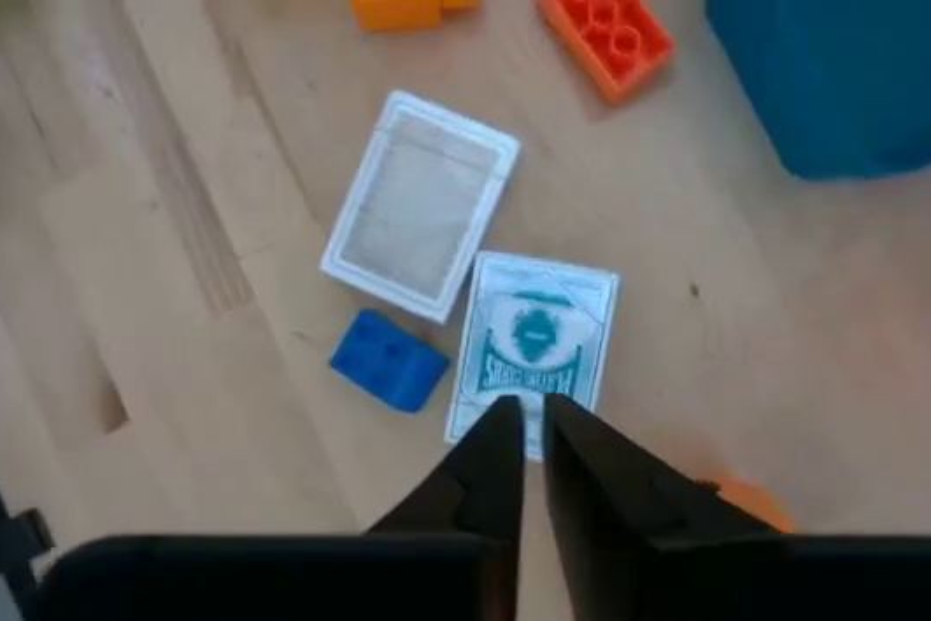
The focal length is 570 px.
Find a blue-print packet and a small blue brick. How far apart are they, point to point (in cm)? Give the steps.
Blue-print packet: pixel (533, 342), depth ≈ 25.6 cm
Small blue brick: pixel (388, 358), depth ≈ 26.4 cm
Difference across the image ≈ 6.7 cm
Depth difference = 26.4 − 25.6 = 0.8 cm
Total distance = √(difference across the image² + depth difference²) = √(6.7² + 0.8²) = 6.7 cm
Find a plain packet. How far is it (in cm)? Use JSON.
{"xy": [421, 204], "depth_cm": 26.1}
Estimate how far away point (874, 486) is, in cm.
25.9
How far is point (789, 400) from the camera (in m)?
0.262
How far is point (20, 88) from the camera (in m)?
0.301
